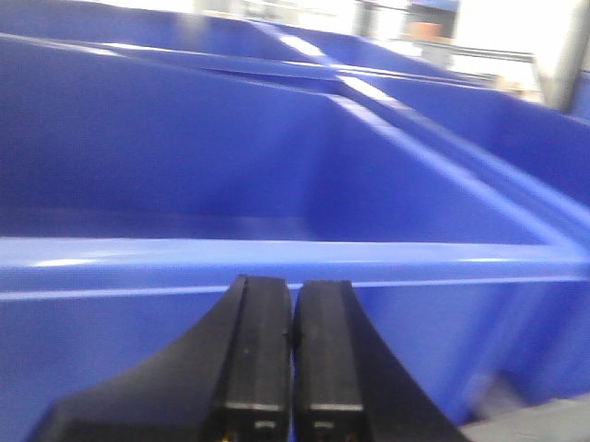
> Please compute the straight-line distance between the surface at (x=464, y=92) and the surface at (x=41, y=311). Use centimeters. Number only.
75.5
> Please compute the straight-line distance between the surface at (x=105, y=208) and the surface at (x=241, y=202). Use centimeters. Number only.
14.2
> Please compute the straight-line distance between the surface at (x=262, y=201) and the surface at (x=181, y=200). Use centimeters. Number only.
9.5
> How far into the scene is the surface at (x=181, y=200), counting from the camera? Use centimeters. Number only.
48.9
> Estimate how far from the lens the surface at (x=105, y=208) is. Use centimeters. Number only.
46.2
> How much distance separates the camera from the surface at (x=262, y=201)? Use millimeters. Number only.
531
